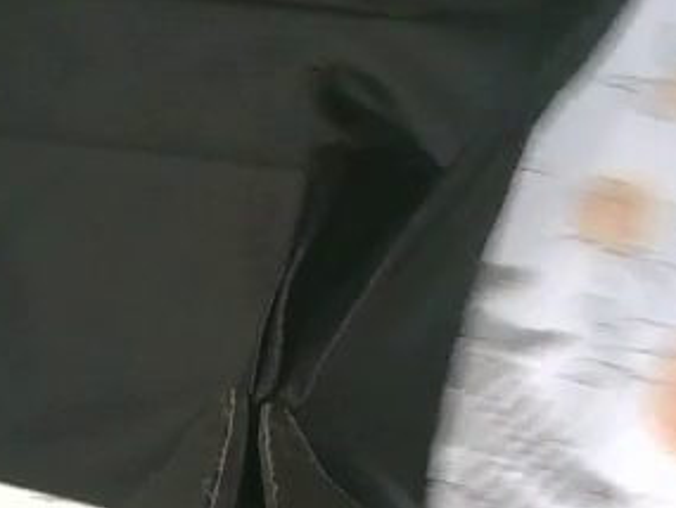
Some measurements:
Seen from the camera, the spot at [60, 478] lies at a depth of twenty-five centimetres.
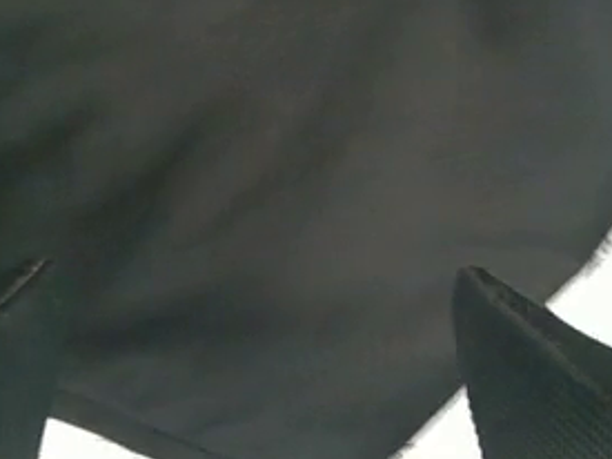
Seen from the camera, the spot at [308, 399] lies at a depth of twenty-five centimetres.
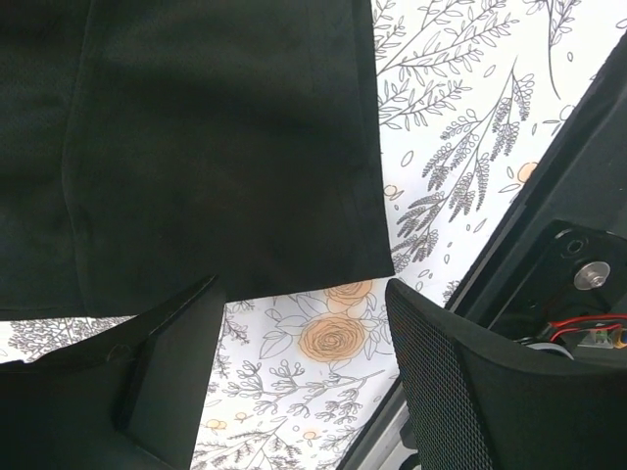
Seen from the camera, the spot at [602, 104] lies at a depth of seventeen centimetres.
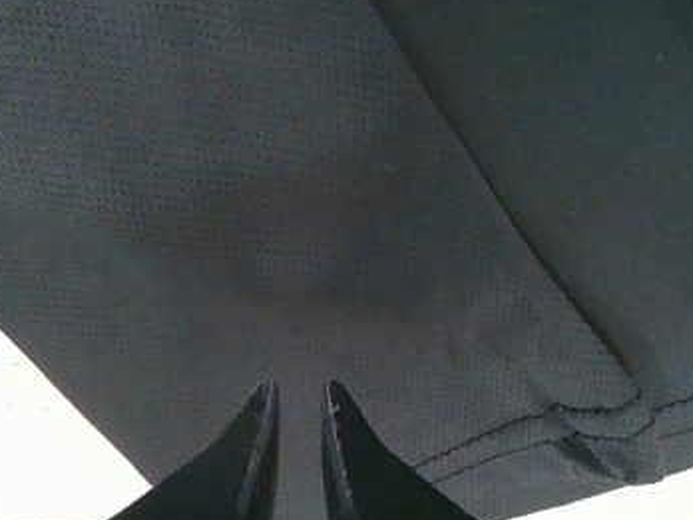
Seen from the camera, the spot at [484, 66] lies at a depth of thirteen centimetres.
